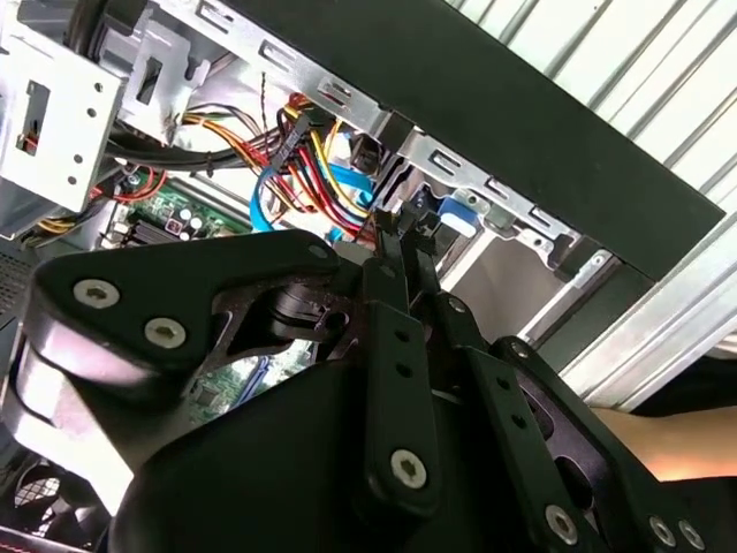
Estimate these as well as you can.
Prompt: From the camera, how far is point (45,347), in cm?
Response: 6.6

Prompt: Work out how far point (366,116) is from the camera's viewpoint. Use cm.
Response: 16.4

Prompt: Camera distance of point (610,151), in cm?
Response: 16.5

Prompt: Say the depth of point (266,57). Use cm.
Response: 15.4

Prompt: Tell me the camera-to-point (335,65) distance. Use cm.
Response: 15.2

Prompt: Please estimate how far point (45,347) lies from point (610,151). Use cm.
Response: 17.7

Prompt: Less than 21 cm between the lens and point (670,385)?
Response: no

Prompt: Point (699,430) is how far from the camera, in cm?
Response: 45.0

